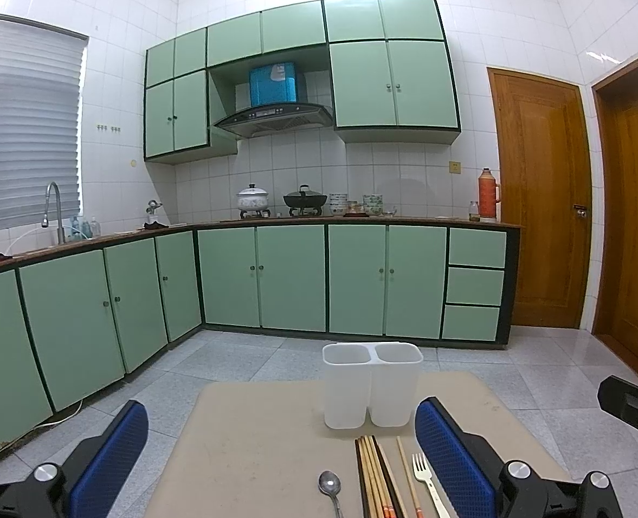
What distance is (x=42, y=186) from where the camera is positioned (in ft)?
4.74

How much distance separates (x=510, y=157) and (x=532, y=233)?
58.5cm

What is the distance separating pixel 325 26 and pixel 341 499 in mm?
2428

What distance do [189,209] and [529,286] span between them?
2.92 m

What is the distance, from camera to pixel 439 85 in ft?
5.83

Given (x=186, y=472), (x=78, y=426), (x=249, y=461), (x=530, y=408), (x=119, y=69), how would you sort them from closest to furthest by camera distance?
1. (x=186, y=472)
2. (x=249, y=461)
3. (x=78, y=426)
4. (x=530, y=408)
5. (x=119, y=69)

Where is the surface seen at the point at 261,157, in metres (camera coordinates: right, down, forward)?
(-0.449, -0.831, 2.583)

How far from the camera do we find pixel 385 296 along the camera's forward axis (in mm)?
1981

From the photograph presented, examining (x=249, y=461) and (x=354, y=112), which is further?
(x=354, y=112)

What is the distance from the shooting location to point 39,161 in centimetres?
140.6

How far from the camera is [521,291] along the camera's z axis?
7.384 ft

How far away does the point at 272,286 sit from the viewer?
2.15m

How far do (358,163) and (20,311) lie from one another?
90.00 inches

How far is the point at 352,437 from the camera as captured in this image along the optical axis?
45.2 cm

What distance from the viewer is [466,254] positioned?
1.82m

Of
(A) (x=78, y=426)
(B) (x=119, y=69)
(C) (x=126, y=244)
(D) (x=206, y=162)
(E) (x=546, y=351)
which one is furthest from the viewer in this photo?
(D) (x=206, y=162)

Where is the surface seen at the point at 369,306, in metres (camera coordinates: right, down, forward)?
(0.315, 0.289, 2.016)

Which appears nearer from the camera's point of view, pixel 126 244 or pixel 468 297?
pixel 126 244

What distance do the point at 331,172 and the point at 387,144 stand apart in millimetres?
481

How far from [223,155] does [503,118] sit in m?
2.26

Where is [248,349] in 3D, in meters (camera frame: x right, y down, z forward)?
(-0.435, 0.557, 1.978)

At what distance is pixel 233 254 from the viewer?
85.68 inches

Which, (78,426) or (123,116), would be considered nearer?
(78,426)
